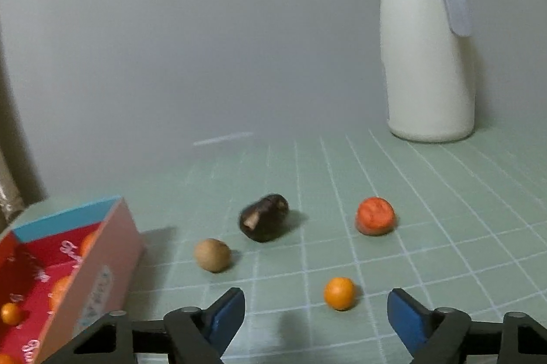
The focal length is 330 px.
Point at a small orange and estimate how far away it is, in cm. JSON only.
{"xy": [339, 293], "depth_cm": 18.8}
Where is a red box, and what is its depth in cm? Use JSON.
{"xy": [112, 259], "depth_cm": 21.6}
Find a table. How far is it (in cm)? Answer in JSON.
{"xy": [491, 220], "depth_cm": 24.6}
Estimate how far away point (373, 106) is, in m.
0.50
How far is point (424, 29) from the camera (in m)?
0.33
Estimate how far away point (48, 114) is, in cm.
46.1
